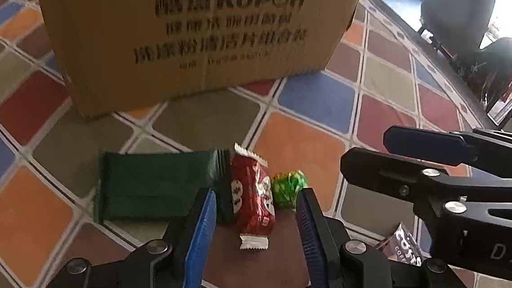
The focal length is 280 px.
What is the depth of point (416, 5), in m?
2.568
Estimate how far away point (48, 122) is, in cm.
17.9
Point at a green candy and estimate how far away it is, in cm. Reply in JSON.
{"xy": [289, 183], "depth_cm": 16.6}
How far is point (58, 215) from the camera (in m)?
0.142
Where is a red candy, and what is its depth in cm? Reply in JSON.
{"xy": [252, 193], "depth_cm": 15.6}
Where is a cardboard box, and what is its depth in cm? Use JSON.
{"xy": [205, 9], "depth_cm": 15.6}
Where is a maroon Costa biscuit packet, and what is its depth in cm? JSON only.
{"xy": [404, 245], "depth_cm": 16.6}
